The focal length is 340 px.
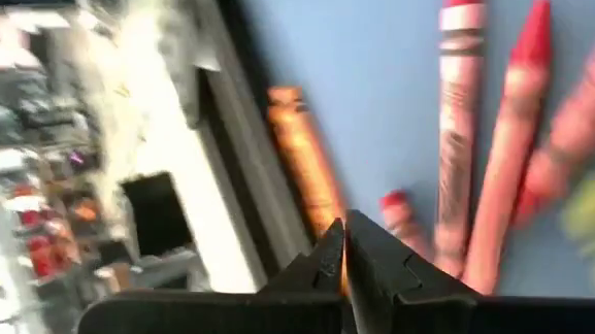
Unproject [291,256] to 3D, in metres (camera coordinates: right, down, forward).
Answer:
(-0.003, 0.043, 0.160)

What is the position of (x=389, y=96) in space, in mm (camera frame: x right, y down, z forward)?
(32, -24, 114)

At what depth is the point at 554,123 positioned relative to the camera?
0.257 feet

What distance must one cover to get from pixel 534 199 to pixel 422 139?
0.117 ft

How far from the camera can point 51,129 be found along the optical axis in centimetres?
439.9

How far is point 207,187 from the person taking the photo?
0.844ft

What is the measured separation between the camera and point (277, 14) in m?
0.148

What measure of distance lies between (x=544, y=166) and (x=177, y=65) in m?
0.184

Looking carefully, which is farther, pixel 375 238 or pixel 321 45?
pixel 321 45

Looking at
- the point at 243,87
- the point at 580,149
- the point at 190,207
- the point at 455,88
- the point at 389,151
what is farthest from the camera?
the point at 190,207

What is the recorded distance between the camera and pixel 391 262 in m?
0.070

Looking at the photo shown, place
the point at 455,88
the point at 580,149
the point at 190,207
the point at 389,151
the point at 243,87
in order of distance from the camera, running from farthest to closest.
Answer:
the point at 190,207 > the point at 243,87 > the point at 389,151 > the point at 455,88 > the point at 580,149

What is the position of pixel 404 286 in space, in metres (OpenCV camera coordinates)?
(0.020, 0.022, 0.060)

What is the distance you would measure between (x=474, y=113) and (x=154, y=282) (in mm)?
1410

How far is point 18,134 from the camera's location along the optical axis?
421.8cm

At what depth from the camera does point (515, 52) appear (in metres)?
0.081

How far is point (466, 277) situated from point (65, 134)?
5.398 m

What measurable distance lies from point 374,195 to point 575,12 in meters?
0.080

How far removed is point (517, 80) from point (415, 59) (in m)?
0.032

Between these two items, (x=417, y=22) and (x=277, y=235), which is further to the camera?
(x=277, y=235)

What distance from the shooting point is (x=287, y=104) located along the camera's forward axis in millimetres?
150

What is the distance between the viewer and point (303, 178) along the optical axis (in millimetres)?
151

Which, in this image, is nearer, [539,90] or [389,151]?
[539,90]
